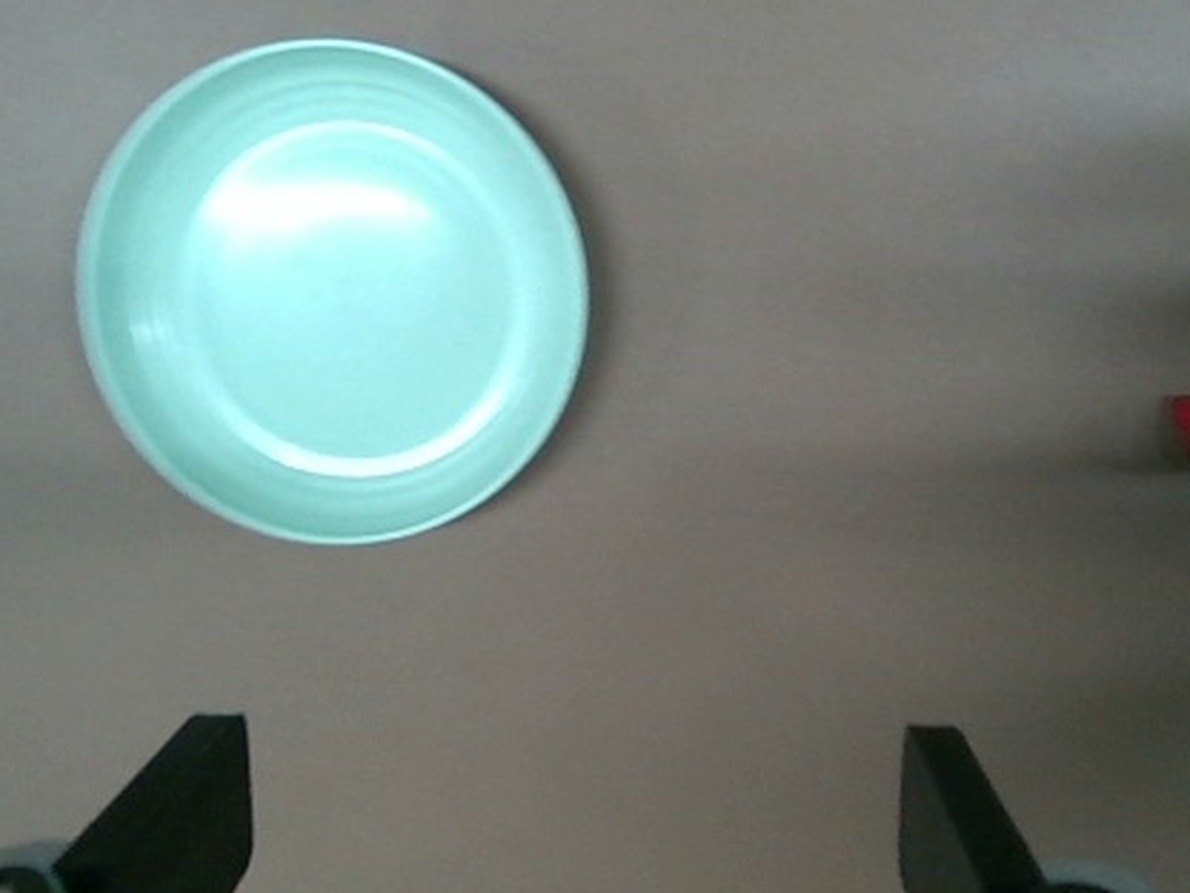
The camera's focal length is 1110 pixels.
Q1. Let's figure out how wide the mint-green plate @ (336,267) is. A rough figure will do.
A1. 20cm.

